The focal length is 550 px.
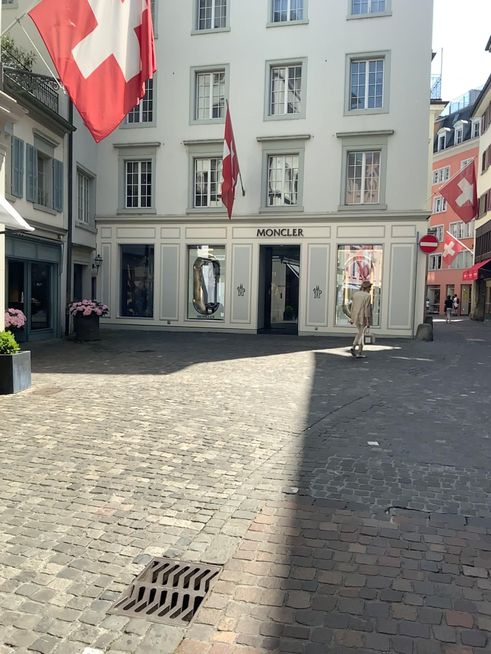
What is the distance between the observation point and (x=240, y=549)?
2959mm

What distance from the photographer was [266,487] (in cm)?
384

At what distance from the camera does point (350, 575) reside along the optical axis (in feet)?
8.76

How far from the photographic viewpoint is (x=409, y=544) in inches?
118

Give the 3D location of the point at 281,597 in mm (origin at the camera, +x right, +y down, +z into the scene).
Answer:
(158, 1241, 2486)

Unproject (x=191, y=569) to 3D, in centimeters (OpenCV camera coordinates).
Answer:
(-28, 124, 276)

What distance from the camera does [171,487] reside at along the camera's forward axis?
150 inches

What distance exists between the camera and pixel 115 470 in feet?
13.5

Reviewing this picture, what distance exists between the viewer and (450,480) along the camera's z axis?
3934 millimetres

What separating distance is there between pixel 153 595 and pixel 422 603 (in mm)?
1220

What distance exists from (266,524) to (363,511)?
65 centimetres

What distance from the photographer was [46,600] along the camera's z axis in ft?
8.00

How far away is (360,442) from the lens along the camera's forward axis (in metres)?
4.94

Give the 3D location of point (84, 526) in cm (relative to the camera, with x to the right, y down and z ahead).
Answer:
(-94, 117, 318)
